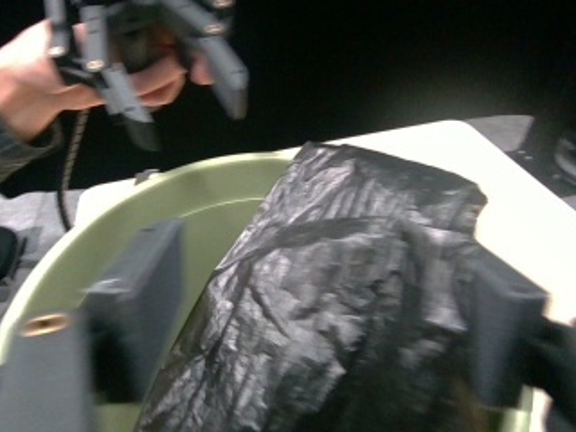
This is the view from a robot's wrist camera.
How far is the spot at pixel 18,85 from me, looking through this camera (mm)? Reply in plain English. It's 293 millimetres away.
What's the range from the camera to the spot at pixel 265,117 (mm)? Reply in plain English. Looks like 1303 millimetres.
distance from camera to the spot at pixel 562,78 (mm)? Reply in plain English. Maybe 1387 millimetres.
I need to know which is nearer the camera, the spot at pixel 90,319 or the spot at pixel 533,231. Reply in plain English. That's the spot at pixel 90,319.
